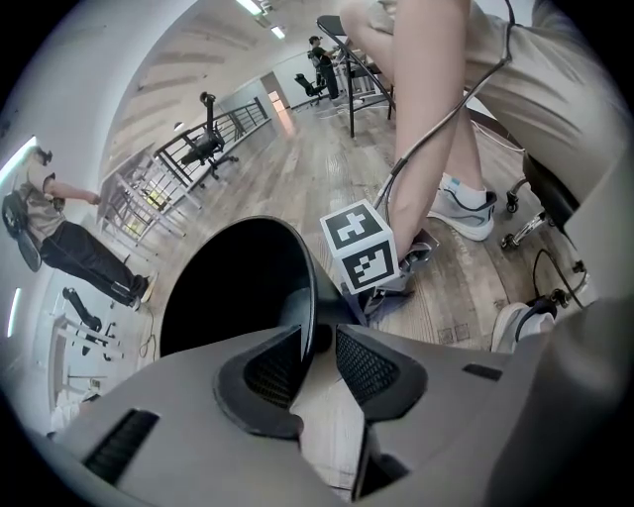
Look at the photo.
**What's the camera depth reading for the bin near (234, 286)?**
The camera is separated from the bin near (234, 286) by 22.8 centimeters.

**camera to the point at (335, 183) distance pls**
The distance from the camera to the point at (335, 183) is 57.7 centimeters.

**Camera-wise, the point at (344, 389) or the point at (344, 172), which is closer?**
Between the point at (344, 389) and the point at (344, 172), the one more in the foreground is the point at (344, 389).

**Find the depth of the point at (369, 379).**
The depth at the point at (369, 379) is 5.6 centimeters.

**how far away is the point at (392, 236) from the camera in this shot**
The image puts the point at (392, 236) at a depth of 13.2 centimeters.

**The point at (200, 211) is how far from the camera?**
The z-distance from the camera to the point at (200, 211) is 111.1 centimeters.

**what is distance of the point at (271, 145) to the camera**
Measured from the camera, the point at (271, 145) is 138.9 centimeters away.

